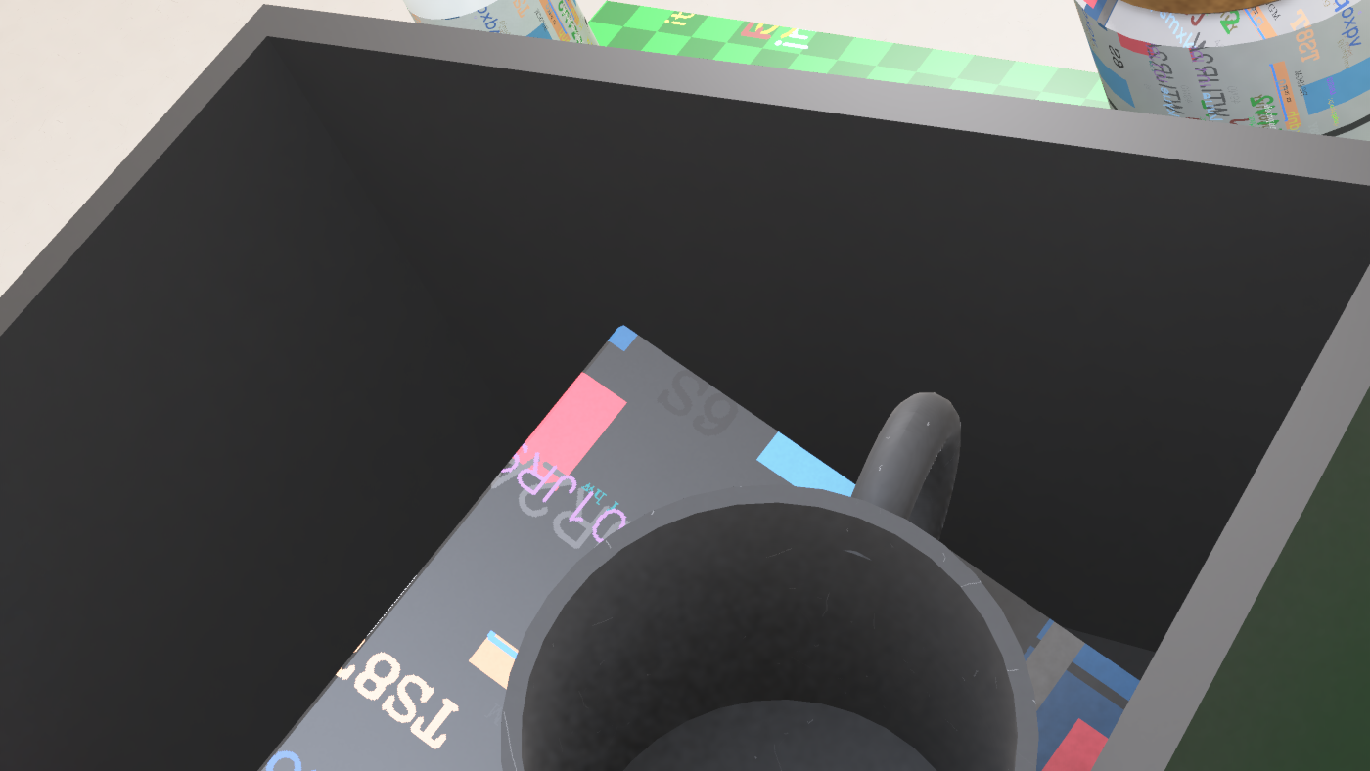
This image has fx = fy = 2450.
**Camera-to-mug located at x=781, y=634 range, in centimeters? Round it.**
about 41 cm

**how far away is point x=1318, y=103 from the camera in this shot
Use centimeters. Round it.**
about 56 cm

**Point x=944, y=438 vs point x=740, y=287: is the first one farther from the camera? Return a boolean.**
false

**Depth estimate for point x=442, y=676, please. Use centimeters. Round it.**
about 45 cm

**Point x=1238, y=4 is how far from the camera, in centimeters? Round it.**
about 54 cm

**In this picture, how far from the camera is point x=1336, y=489, in centimeters? Round it.**
about 38 cm

